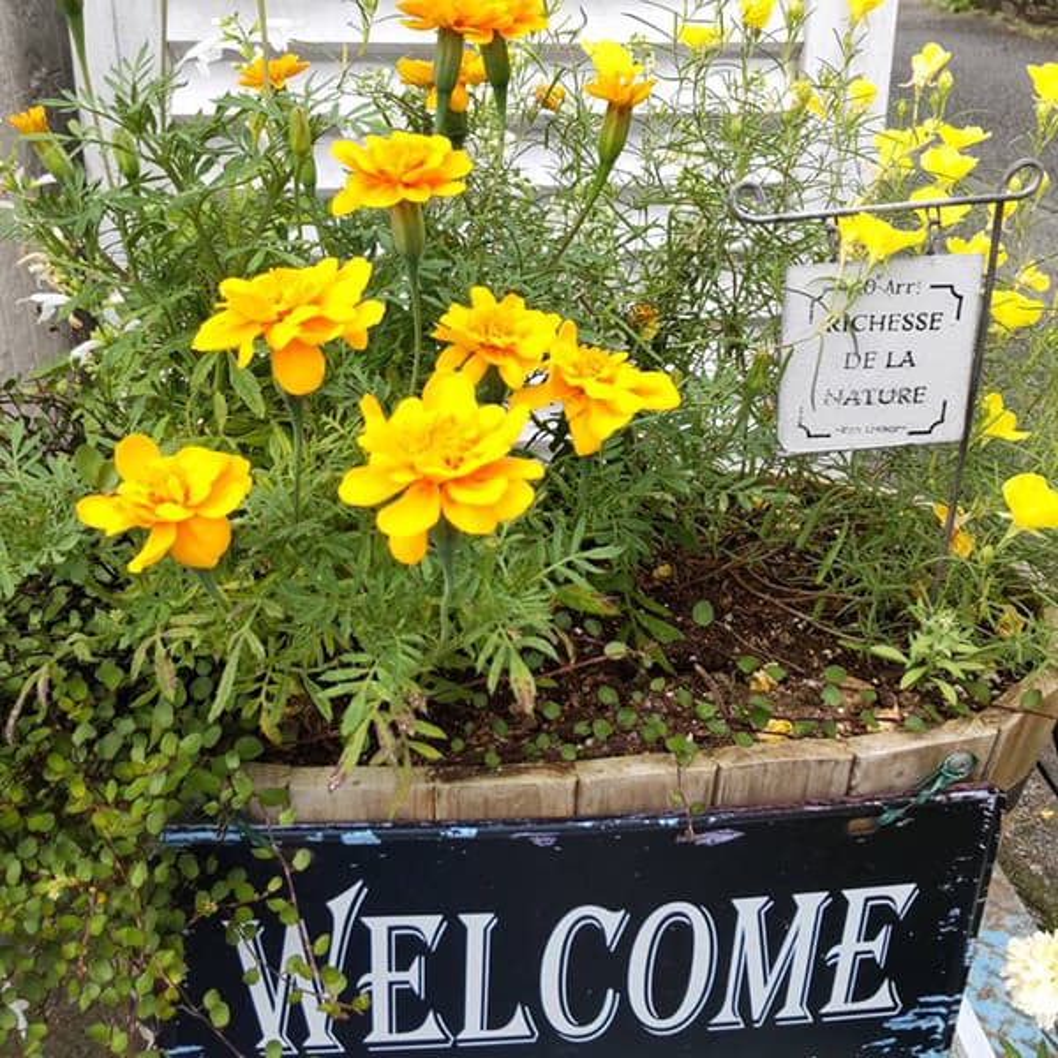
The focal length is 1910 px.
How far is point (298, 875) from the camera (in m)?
0.773
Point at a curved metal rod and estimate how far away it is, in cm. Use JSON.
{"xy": [891, 208], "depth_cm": 74.7}
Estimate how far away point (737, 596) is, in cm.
90.0
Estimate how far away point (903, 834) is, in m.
0.798
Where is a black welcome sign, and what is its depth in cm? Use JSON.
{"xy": [619, 938], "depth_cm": 80.2}
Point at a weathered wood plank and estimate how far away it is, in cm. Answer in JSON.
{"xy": [351, 794], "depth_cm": 76.4}
